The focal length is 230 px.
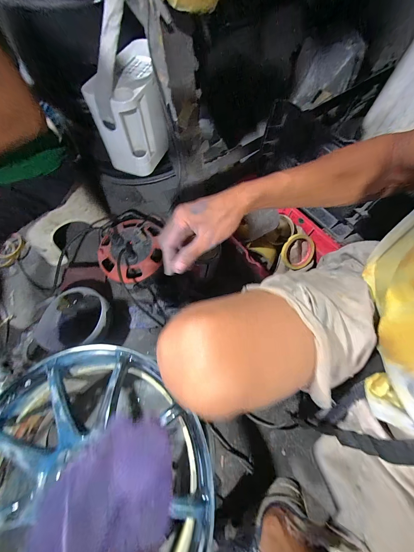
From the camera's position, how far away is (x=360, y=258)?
0.35 metres

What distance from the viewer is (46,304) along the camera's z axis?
0.68 metres

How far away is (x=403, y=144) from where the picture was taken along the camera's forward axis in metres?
0.27

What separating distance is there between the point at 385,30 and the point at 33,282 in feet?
4.48

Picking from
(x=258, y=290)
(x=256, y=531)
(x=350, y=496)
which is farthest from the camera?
(x=256, y=531)

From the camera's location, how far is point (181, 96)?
1.268 feet

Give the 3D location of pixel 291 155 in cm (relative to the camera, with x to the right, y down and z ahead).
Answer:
(24.0, -34.8, 63.3)

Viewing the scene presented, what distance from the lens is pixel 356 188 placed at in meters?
0.32

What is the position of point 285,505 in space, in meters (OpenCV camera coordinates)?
(0.149, 0.429, 0.478)

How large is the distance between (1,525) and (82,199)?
640mm

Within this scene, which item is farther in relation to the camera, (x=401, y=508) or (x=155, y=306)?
(x=155, y=306)

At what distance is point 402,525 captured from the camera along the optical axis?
26.3cm

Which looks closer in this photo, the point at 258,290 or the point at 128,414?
the point at 258,290

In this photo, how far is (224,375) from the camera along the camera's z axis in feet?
0.64

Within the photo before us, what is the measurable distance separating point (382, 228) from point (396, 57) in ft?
2.37

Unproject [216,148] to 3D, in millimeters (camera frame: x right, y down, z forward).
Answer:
(32, -431, 738)

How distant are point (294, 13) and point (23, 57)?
770 millimetres

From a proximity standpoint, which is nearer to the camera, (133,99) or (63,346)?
(133,99)

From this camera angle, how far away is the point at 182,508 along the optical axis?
1.216 feet

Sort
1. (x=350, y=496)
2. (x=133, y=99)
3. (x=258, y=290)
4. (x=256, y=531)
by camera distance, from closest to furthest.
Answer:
(x=258, y=290) < (x=350, y=496) < (x=133, y=99) < (x=256, y=531)

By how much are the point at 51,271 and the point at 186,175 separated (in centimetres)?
50.6

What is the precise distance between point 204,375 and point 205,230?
0.608 ft

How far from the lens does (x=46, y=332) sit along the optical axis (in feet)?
2.01
